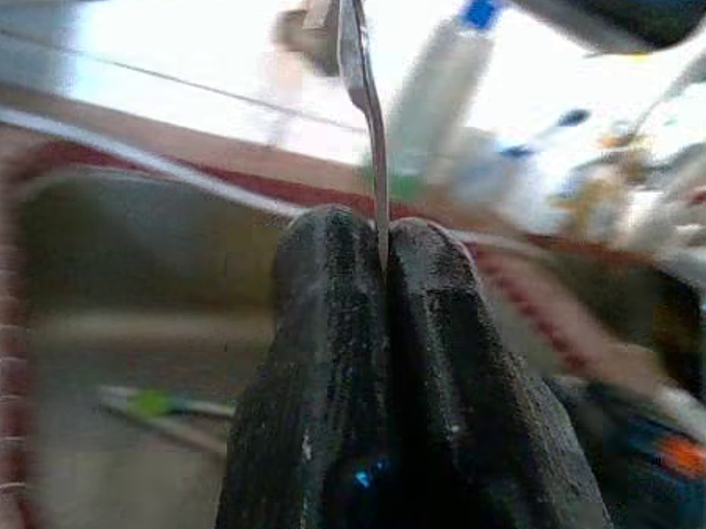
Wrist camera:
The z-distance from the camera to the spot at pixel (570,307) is 604 millimetres.
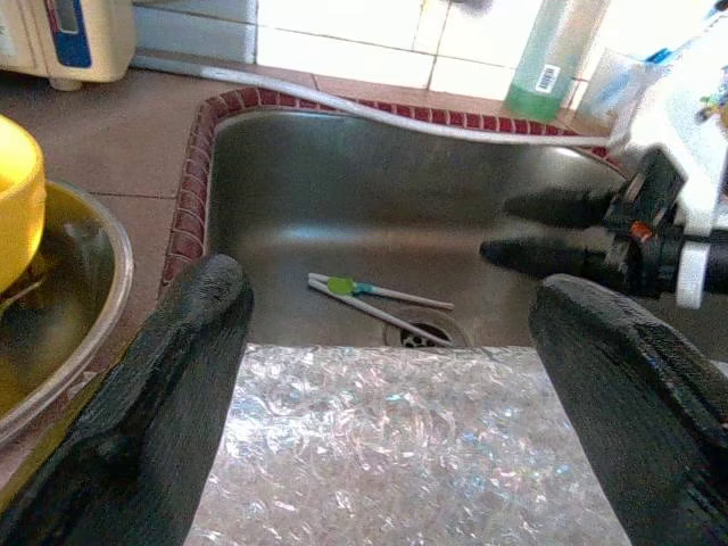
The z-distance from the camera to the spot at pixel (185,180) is 267 millimetres.
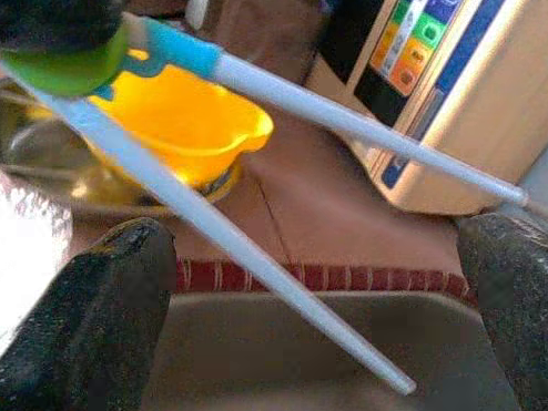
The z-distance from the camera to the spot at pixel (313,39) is 465 millimetres.
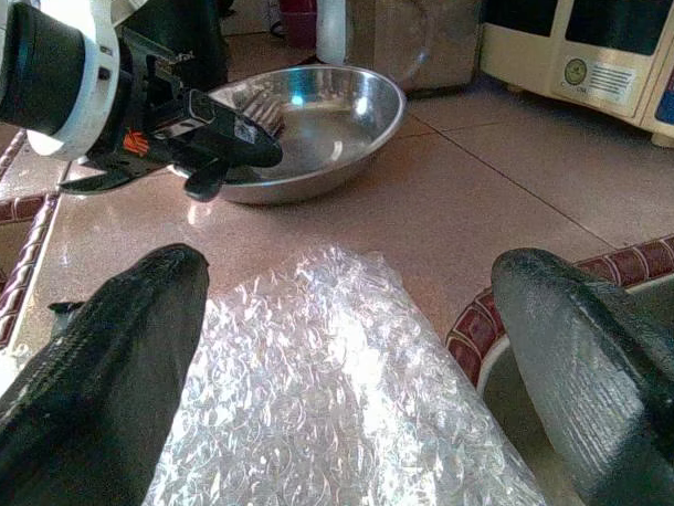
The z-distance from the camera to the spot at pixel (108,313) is 67 millimetres.
